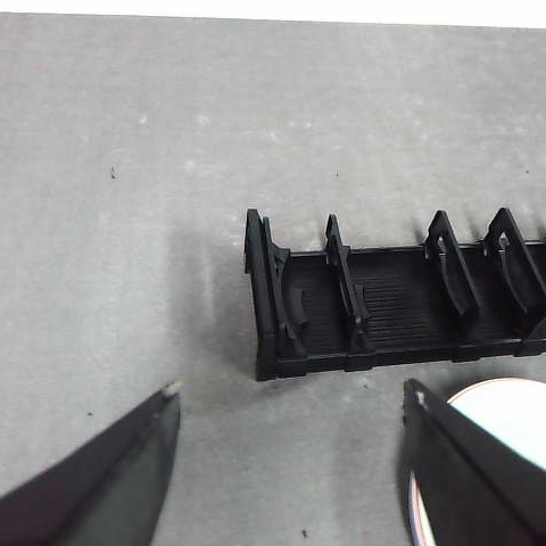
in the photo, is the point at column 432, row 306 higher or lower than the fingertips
higher
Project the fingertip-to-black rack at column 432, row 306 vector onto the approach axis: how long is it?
32.6 centimeters
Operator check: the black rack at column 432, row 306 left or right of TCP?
right
